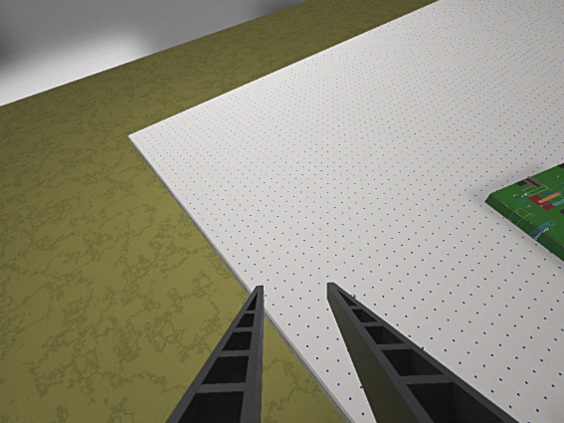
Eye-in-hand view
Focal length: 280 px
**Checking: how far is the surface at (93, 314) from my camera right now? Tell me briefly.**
Depth: 49.7 inches.

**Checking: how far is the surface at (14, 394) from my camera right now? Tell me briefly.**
Depth: 41.5 inches.

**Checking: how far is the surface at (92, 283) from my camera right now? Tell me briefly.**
Depth: 54.2 inches.

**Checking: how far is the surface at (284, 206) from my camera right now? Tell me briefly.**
Depth: 14.3 inches.

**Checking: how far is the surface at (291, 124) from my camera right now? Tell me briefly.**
Depth: 19.4 inches.

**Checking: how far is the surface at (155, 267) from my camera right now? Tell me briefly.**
Depth: 55.7 inches.

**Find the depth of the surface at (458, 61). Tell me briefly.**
The surface at (458, 61) sits about 23.8 inches away.

